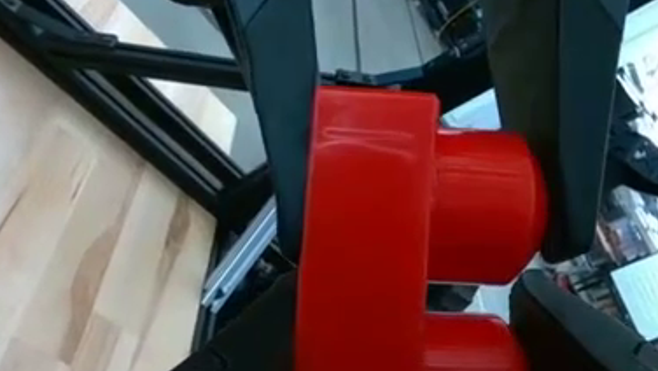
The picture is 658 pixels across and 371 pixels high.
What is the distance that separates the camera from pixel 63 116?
481 millimetres

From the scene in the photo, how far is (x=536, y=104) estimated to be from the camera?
101mm

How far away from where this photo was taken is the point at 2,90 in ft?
1.447

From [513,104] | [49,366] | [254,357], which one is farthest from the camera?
[49,366]

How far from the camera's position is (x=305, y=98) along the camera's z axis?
0.090 m

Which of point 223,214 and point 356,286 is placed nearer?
point 356,286

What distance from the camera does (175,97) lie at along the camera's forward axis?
2.008 ft

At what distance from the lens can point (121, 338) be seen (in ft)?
1.401

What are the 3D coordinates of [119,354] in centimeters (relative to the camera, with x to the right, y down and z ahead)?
(-15.3, 12.4, 41.9)

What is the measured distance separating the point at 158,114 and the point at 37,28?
133 mm

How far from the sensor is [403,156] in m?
0.080

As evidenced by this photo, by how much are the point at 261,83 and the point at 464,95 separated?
1.398 feet

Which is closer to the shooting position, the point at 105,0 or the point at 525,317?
the point at 525,317

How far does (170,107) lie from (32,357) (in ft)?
0.944

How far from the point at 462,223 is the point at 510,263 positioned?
0.036ft

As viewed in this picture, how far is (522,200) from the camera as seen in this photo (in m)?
0.085

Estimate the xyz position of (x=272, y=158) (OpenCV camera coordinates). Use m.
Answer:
(-0.009, -0.004, 0.089)

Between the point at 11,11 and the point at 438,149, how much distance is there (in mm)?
469

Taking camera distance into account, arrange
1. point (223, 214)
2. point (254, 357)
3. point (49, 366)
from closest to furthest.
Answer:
point (254, 357) → point (49, 366) → point (223, 214)

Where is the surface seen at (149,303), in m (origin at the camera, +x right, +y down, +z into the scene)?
(-0.146, 0.097, 0.467)

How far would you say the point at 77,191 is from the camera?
45.9 cm

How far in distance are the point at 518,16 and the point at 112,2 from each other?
0.581 m

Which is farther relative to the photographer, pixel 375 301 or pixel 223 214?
pixel 223 214
